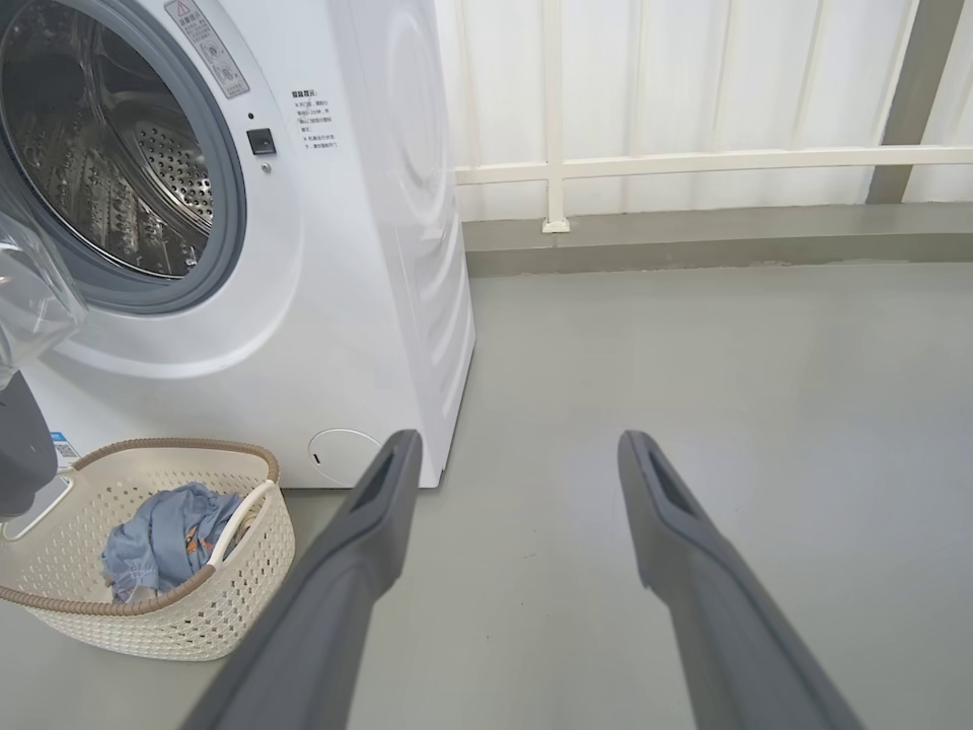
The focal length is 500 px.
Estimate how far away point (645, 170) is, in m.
1.155
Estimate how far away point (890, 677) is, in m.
0.445
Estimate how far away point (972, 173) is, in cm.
122.9
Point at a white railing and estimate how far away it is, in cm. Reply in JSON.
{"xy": [766, 158], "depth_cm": 113.7}
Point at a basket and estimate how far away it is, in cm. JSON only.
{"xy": [140, 619], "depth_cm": 43.1}
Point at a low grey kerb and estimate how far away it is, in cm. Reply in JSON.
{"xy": [766, 238], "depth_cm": 118.1}
